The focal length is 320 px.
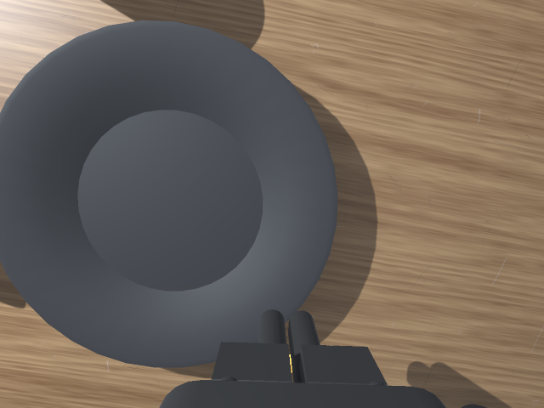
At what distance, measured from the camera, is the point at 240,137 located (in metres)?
0.17

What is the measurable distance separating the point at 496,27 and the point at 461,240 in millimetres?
116

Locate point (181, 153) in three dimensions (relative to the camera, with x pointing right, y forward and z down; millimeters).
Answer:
(-48, 169, -27)

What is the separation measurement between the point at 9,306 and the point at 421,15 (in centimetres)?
27.6

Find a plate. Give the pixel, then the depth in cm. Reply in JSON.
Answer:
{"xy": [162, 192], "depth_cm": 17.2}

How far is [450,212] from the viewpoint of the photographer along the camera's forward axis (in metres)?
0.18

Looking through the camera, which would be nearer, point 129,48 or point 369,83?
point 129,48

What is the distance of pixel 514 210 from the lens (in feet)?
0.60

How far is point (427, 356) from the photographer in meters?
0.20

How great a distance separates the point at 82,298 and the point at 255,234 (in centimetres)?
9.9

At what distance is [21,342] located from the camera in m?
0.19

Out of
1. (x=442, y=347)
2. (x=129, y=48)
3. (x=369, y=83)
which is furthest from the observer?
(x=442, y=347)

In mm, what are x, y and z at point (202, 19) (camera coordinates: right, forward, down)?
(-35, 164, -94)

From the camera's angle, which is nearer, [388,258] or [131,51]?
[131,51]

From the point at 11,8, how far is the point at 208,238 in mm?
151

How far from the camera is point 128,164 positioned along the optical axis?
16.9 cm

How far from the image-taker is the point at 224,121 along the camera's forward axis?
0.17 m

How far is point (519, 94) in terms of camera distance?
17.4 centimetres
